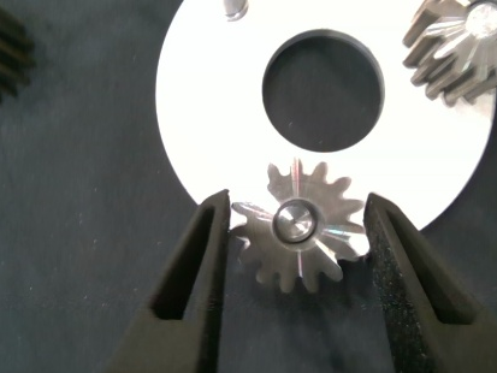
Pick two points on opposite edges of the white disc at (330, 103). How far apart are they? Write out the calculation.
Real size ~ 13.8 cm
Opposite edges: (156, 84), (491, 122)
Size in the image = sqrt((491 - 156)**2 + (122 - 84)**2) = 337 px
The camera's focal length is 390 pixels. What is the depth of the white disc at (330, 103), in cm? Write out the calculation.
Depth = focal length * real size / size in the image = 390 * 13.8 / 337 = 16.0 cm
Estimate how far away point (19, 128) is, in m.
0.17
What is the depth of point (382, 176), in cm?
16.0
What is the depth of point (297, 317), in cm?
17.1
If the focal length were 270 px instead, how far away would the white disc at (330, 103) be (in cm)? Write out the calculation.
Depth = focal length * real size / size in the image = 270 * 13.8 / 337 = 11.1 cm
